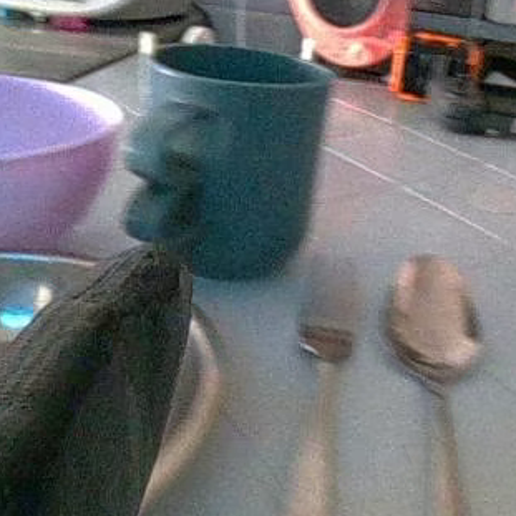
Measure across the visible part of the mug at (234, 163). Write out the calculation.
True size ≈ 7.5 cm
Opposite edges: (127, 146), (314, 177)
Size in the image = √((314 - 127)² + (177 - 146)²) = 190 px
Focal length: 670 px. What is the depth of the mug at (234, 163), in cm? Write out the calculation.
Distance from the camera = focal length · true size / size in the image = 670 · 7.5 / 190 = 26.4 cm
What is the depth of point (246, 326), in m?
0.261
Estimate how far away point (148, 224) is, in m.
0.240
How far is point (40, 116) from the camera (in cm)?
31.8
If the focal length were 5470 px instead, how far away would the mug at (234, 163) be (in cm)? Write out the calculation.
Distance from the camera = focal length · true size / size in the image = 5470 · 7.5 / 190 = 215.9 cm
